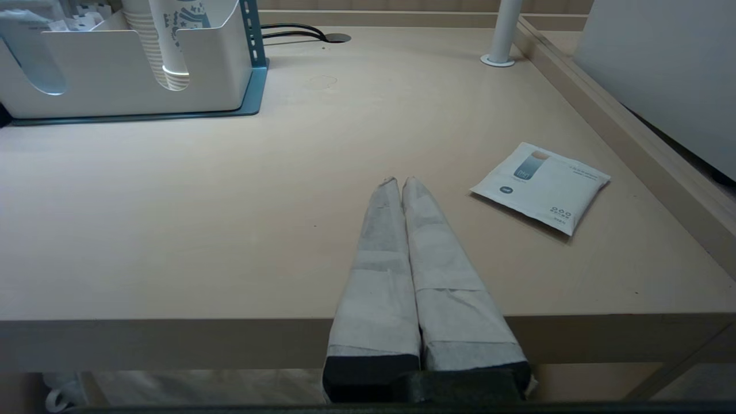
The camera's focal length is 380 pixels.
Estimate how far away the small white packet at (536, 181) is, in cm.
37.2
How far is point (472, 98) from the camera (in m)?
0.535
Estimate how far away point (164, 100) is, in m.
0.467
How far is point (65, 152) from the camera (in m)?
0.425
